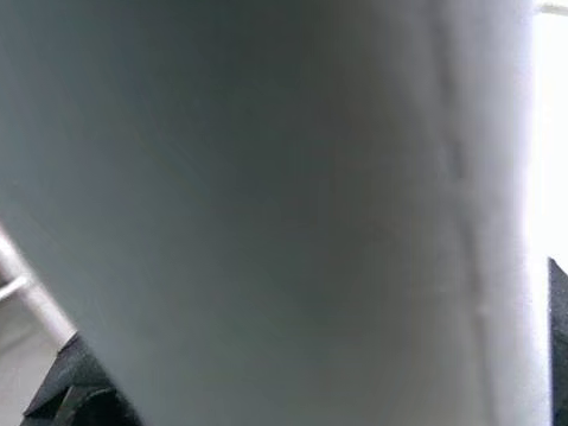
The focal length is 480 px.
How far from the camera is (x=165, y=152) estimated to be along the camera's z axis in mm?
45

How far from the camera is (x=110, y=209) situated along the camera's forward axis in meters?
0.049

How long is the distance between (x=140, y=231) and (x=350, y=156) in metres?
0.023

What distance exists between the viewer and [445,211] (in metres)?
0.049

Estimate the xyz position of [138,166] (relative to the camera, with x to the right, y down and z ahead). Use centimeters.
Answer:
(-1.4, -0.5, 4.6)

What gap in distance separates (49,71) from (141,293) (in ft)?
0.082

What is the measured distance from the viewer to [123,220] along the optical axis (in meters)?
0.049

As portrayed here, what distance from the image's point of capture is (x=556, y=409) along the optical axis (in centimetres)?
6.2

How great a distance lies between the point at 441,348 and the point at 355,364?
0.010m

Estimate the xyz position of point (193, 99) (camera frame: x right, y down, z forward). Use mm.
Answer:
(-8, -11, 44)

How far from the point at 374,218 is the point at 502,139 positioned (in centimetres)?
1.6

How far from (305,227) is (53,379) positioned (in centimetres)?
4.3

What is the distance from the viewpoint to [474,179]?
0.050m

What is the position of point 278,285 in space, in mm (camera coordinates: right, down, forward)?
(-1, 8, 51)

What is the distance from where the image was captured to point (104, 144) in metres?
0.046

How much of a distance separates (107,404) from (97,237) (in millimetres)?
27

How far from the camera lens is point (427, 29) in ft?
0.144

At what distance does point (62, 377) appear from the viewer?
0.216 ft
